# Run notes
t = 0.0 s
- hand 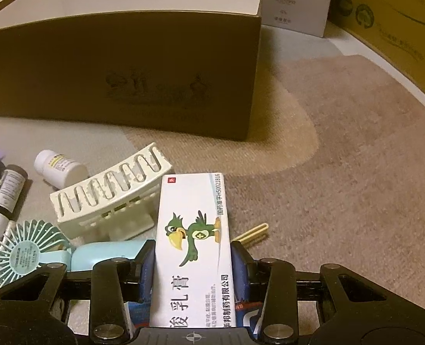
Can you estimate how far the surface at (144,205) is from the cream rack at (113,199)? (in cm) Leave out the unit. 2.6
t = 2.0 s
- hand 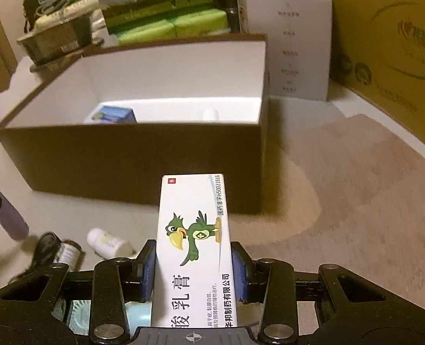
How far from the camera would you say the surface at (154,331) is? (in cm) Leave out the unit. 5.7
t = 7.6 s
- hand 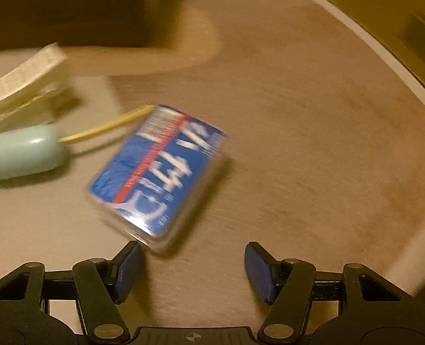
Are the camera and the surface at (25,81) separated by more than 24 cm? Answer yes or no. No.
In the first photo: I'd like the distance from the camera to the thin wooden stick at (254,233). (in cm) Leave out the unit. 19.3
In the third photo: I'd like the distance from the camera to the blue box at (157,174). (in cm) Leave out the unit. 15.3
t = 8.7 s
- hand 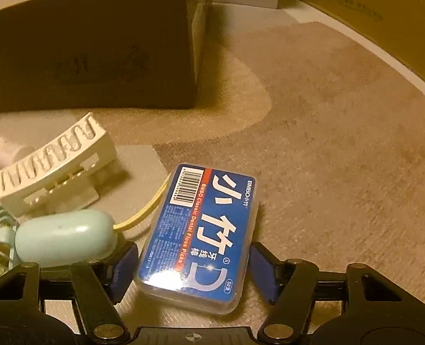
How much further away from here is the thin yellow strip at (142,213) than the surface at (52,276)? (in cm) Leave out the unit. 10.1
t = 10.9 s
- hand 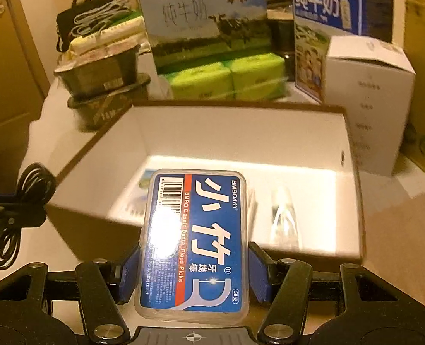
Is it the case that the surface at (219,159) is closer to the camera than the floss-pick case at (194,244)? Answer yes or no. No.
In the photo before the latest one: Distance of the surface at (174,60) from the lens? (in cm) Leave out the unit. 20.9
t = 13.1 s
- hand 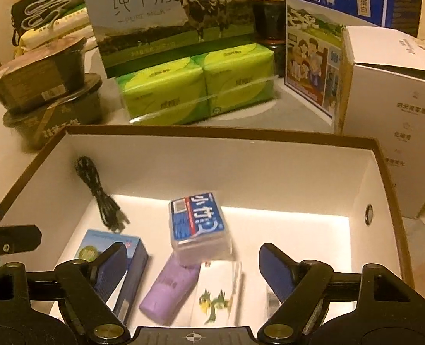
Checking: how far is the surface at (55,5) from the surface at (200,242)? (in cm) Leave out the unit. 100.0
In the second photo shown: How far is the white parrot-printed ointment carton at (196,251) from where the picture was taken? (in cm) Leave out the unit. 12.9
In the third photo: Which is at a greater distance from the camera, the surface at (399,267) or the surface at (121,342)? surface at (399,267)
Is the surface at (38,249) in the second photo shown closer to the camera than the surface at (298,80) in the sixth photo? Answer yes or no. Yes.
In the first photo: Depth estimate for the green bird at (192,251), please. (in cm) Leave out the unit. 12.9
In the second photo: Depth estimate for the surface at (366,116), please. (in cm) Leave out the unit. 42.5
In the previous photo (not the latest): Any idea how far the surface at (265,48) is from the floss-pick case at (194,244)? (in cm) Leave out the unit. 61.9
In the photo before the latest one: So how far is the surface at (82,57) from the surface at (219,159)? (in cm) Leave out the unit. 42.7
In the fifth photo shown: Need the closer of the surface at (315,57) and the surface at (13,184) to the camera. surface at (315,57)
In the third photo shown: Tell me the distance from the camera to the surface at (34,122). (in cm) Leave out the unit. 19.2
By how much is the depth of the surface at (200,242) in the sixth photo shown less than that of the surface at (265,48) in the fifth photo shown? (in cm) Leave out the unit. 37.2
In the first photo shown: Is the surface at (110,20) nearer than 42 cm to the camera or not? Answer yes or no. Yes.
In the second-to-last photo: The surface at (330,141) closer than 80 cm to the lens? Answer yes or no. Yes.
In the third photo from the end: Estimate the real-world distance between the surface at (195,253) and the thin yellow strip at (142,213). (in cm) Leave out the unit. 6.8
